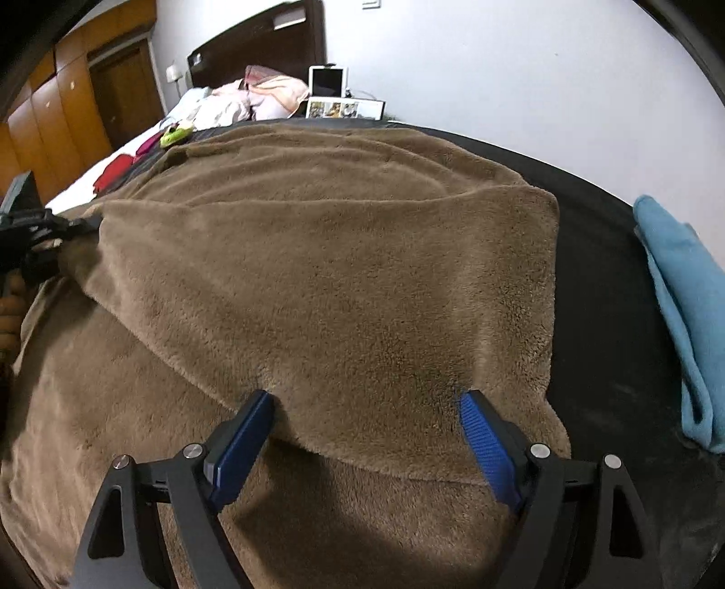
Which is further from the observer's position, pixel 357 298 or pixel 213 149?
pixel 213 149

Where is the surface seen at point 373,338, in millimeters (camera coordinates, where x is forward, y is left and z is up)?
(128, -3, -10)

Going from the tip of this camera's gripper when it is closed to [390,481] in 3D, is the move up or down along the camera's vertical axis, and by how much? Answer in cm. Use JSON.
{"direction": "down", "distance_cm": 3.0}

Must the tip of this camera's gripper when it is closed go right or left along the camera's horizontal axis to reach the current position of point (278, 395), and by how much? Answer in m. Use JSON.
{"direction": "left", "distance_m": 0.040}

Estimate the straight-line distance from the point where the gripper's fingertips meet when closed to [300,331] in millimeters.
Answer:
45

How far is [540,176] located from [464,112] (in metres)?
0.645

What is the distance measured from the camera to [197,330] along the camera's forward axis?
0.425ft

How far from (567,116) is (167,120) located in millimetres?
1906

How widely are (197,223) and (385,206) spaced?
151 millimetres

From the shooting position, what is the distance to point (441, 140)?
246mm

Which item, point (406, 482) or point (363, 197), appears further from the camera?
point (363, 197)

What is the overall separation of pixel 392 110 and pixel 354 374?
108.4cm

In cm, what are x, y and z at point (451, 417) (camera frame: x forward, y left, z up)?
(10.9, -3.5, -4.3)

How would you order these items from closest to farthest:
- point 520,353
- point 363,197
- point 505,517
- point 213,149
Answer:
1. point 505,517
2. point 520,353
3. point 363,197
4. point 213,149

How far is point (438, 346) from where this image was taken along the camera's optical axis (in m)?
0.126

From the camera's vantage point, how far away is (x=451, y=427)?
10.7cm

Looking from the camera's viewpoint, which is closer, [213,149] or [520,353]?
[520,353]

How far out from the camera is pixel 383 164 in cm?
24.1

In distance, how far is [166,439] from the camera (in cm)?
10.5

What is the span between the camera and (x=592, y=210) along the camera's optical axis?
0.779ft

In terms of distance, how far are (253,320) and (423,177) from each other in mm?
188

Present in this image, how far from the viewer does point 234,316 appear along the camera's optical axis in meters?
0.135

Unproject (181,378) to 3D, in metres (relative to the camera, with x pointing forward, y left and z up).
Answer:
(0.126, 0.101, -0.033)

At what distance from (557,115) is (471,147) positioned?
55.4 centimetres

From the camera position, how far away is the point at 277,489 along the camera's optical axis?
0.321 ft

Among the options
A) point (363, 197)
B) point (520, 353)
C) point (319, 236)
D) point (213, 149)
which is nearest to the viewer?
point (520, 353)

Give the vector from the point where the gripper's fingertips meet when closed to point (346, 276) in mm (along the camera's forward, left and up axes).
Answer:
(22, 13, 58)
